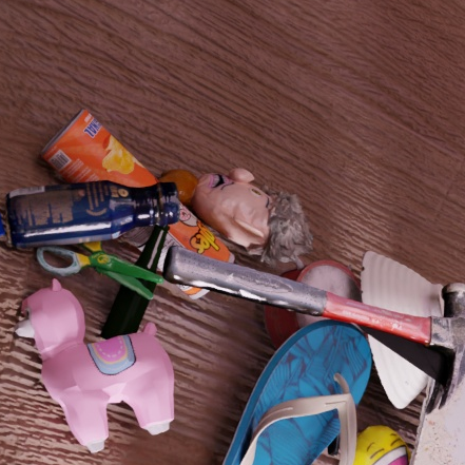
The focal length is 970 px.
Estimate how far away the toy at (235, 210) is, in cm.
100.8
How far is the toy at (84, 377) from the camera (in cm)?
86.9
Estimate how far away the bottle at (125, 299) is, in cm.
92.0
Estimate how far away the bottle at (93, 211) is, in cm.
89.4
